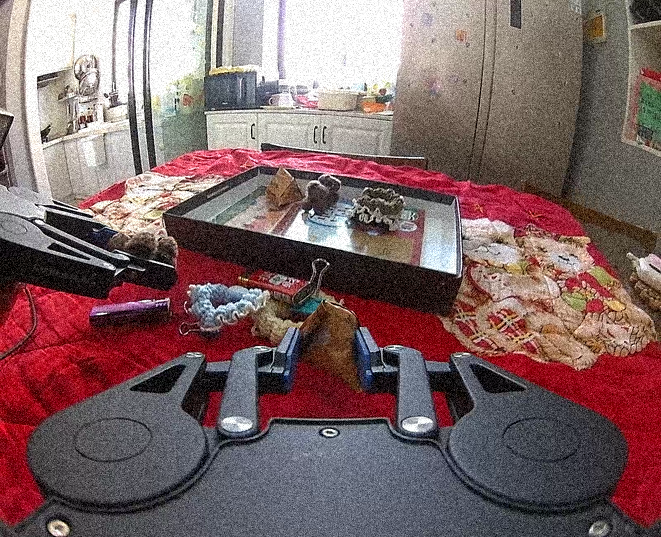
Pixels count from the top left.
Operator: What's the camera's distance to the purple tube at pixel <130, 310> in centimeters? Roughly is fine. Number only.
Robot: 22
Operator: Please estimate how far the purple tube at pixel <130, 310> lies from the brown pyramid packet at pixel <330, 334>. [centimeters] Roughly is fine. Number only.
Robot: 19
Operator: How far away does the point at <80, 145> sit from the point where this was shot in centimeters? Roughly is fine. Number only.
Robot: 229
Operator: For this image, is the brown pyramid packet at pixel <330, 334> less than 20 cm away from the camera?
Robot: yes
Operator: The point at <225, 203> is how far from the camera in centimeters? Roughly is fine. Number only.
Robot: 42
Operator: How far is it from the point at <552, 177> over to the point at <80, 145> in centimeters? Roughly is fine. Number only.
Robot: 396
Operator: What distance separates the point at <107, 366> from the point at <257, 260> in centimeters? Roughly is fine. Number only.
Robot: 17
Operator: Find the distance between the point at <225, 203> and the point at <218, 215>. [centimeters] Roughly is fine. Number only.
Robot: 3
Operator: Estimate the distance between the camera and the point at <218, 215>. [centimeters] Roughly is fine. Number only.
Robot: 40
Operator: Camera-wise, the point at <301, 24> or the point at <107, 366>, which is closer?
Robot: point at <107, 366>
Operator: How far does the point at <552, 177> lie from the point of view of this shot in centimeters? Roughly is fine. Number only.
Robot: 118
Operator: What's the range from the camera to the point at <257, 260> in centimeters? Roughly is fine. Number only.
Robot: 30
